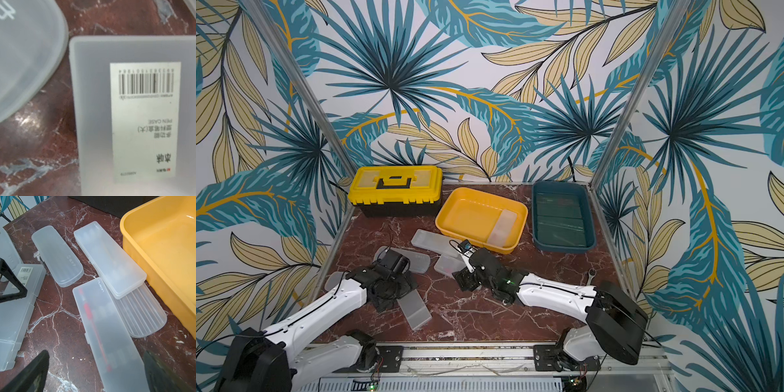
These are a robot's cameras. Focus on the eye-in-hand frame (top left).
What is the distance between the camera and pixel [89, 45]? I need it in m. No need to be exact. 0.09 metres, roughly.
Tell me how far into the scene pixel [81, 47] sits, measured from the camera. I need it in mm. Pixel [81, 47] sits about 87 millimetres away.
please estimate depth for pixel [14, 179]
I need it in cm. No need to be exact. Maybe 12 centimetres.
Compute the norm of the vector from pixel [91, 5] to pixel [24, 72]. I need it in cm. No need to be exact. roughly 5 centimetres
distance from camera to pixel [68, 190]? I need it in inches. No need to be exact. Pixel [68, 190] sits about 5 inches away.
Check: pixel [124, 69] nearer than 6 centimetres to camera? No.
